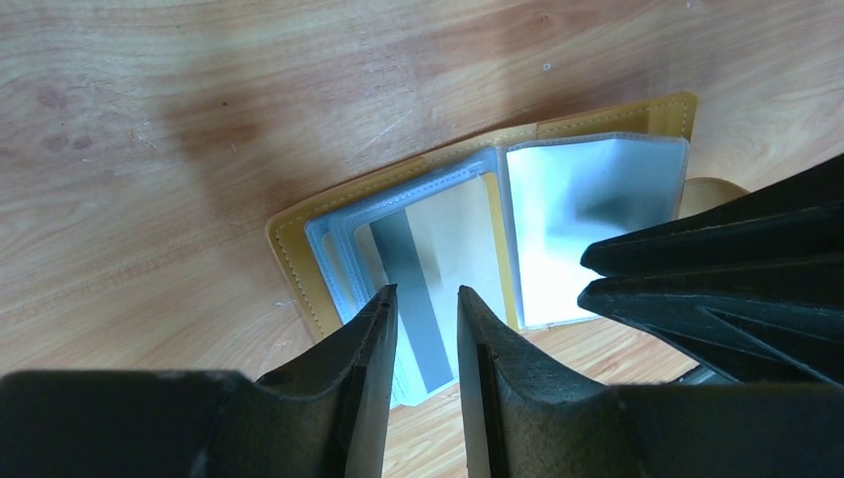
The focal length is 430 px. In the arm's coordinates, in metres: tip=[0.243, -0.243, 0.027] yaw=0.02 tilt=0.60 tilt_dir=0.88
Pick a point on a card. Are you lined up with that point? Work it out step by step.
Card: at (448, 234)
Going straight down, the gripper lands at: (416, 281)
Error right in the picture ≈ 0.012 m
Error up in the picture ≈ 0.017 m
Picture right, in the arm's axes = (cos(yaw), sin(yaw)) = (cos(0.02), sin(0.02)) = (1.000, 0.020)
Picture up, in the arm's axes = (-sin(yaw), cos(yaw)) = (-0.020, 1.000)
Move = error right × picture right + error up × picture up = 0.012 × (1.000, 0.020) + 0.017 × (-0.020, 1.000) = (0.012, 0.017) m
New position = tip + move = (0.243, -0.243) + (0.012, 0.017) = (0.255, -0.226) m
Length of the move = √(0.012² + 0.017²) = 0.021 m
Lined up (within 0.02 m)? 0.021 ≥ 0.02, so no
